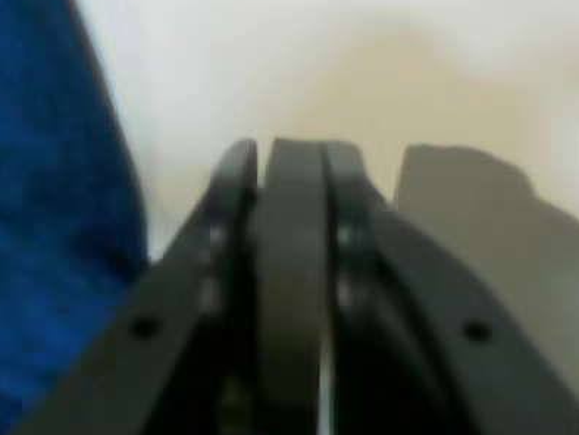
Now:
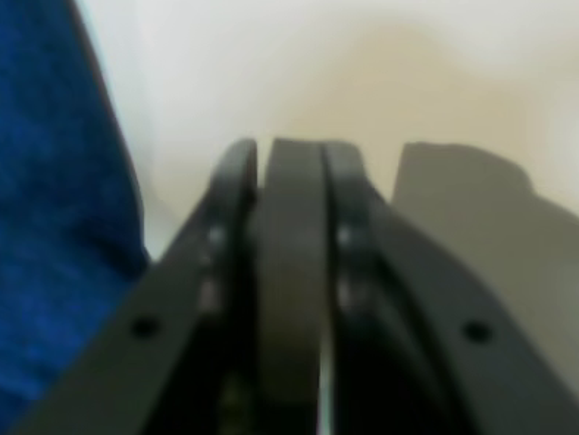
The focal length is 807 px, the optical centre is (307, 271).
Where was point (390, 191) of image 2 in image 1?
[391, 194]
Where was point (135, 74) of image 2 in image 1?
[139, 80]
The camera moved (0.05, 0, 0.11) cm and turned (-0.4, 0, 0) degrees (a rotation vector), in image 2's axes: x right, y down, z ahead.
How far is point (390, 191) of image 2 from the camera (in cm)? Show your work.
Same point in image 1: (391, 194)
Lens distortion: small
With the camera's turn undone = (391, 194) rotated by (0.4, 0, 0) degrees = (391, 188)
Parallax in y = 188 - 191 = -3 px, too small to triangulate
Estimated depth ~ 17.3 cm
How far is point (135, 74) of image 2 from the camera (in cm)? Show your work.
Same point in image 1: (139, 80)
Lens distortion: small
With the camera's turn undone = (139, 80) rotated by (0.4, 0, 0) degrees = (139, 74)
Parallax in x = 139 - 135 = 4 px, too small to triangulate
Estimated depth ~ 19.4 cm
